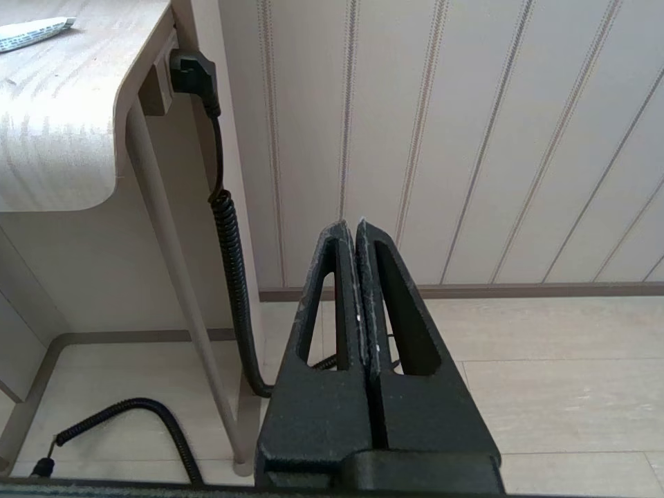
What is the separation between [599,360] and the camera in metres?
1.025

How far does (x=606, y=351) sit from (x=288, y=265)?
29.85 inches

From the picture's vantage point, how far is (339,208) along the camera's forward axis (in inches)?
36.21

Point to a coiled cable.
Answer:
(229,243)

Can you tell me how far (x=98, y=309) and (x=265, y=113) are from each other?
651 mm

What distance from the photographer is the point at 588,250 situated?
102.4 centimetres

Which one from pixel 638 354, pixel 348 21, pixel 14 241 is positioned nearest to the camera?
pixel 348 21

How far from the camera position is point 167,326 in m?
1.105

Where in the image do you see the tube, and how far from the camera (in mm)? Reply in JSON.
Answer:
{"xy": [19, 36], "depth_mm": 286}

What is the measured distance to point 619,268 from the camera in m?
1.078

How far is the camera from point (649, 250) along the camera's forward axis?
1028 mm

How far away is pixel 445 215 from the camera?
94.1 centimetres

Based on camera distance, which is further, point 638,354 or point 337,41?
point 638,354

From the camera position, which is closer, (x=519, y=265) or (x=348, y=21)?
(x=348, y=21)

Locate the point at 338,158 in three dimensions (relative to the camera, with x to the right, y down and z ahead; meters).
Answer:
(0.011, -0.167, 0.824)

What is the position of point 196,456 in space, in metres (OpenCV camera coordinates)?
(-0.291, 0.445, 0.942)

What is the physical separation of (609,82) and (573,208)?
0.279 metres

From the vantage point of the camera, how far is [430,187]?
0.880m

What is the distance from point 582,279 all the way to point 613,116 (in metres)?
0.474
